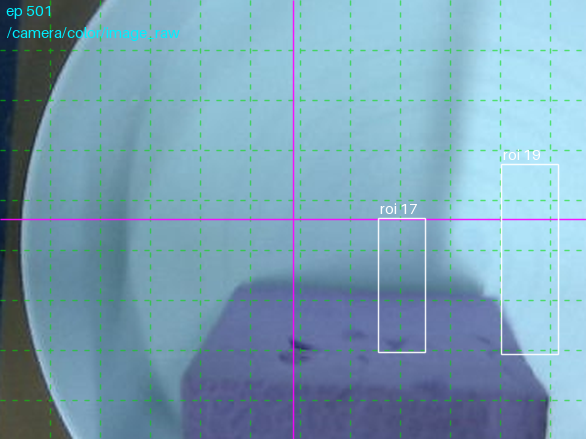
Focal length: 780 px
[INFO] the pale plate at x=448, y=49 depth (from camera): 18 cm
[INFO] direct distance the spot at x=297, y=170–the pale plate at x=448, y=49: 4 cm
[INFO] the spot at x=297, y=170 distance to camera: 18 cm
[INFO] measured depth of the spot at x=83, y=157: 18 cm
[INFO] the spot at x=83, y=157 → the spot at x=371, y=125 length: 7 cm
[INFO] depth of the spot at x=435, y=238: 19 cm
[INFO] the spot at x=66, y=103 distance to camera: 17 cm
